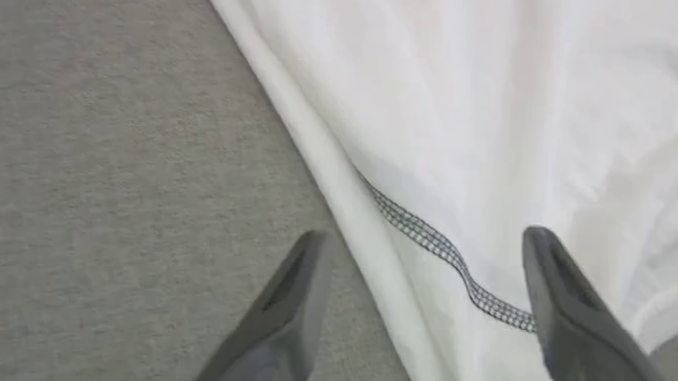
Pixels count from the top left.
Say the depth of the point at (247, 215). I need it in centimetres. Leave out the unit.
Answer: 17.9
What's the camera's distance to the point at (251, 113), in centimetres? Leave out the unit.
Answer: 19.2
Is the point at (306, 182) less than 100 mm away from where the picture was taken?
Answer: No.
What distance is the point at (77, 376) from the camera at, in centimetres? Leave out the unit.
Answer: 15.7
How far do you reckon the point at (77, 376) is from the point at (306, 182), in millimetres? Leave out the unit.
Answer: 95
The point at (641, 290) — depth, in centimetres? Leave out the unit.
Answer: 19.0
